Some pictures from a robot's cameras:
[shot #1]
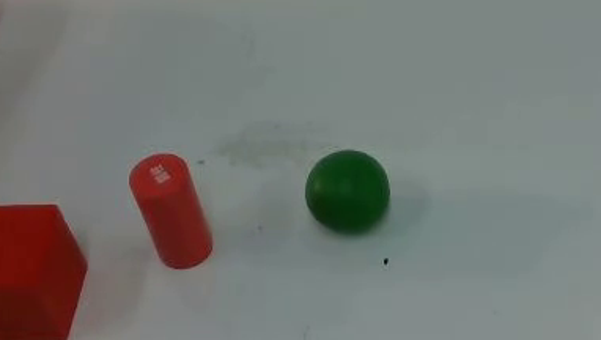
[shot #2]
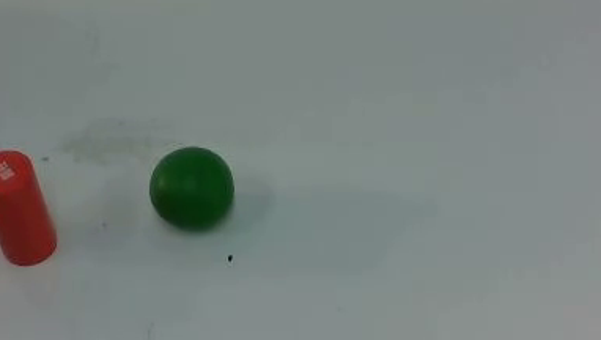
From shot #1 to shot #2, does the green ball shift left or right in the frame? left
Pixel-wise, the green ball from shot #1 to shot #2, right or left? left
